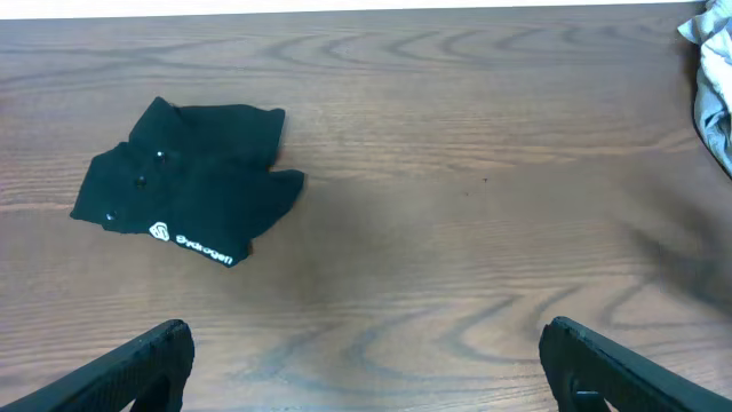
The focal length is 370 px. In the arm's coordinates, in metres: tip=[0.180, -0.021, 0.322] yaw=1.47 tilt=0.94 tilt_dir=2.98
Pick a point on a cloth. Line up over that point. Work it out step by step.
Cloth: pixel (181, 187)
Where the gripper would land: (336, 383)
Offset right in the image ≈ -0.184 m
Offset up in the image ≈ 0.192 m
Image right, in the arm's axes = (cos(yaw), sin(yaw)) = (cos(1.47), sin(1.47)) = (0.101, 0.995)
Image up, in the arm's axes = (-sin(yaw), cos(yaw)) = (-0.995, 0.101)
Move = offset right × image right + offset up × image up = -0.184 × (0.101, 0.995) + 0.192 × (-0.995, 0.101) = (-0.210, -0.164) m
Goal = tip + move = (0.180, -0.021) + (-0.210, -0.164) = (-0.030, -0.185) m
Length of the move = √((-0.210)² + (-0.164)²) = 0.266 m
Lined up to begin with (within 0.02 m)? 0.266 ≥ 0.02, so no
